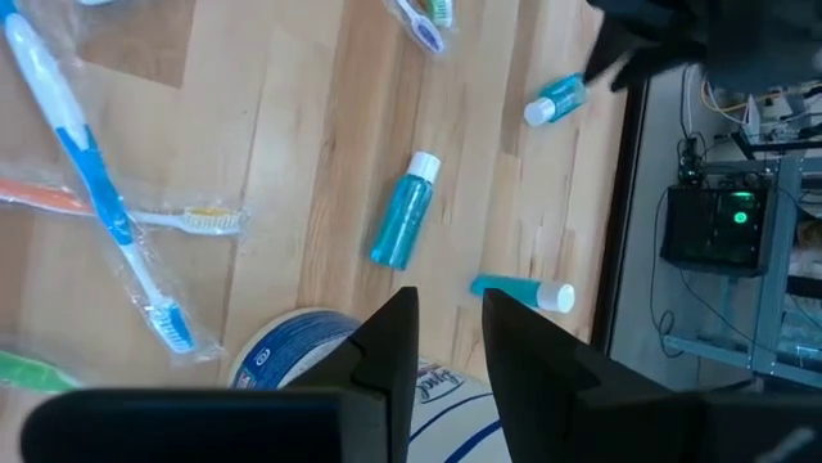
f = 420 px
Move the end effector until it points at the toothbrush seen at (46, 81) — how far in each direction, sideways and vertical? Give it in centimeters.
left 17.7 centimeters / up 5.4 centimeters
Operator question: is the blue bottle seen at (392, 250) to the gripper's left in this view? (Y/N)
Y
How far past the fingertips, in the pointing direction, is the toothbrush seen at (46, 81)? Give it in centimeters.
roughly 10.5 centimeters
How far ahead of your fingertips is the blue bottle seen at (392, 250), counting only the way the gripper faces? Give it in centimeters.
roughly 18.8 centimeters
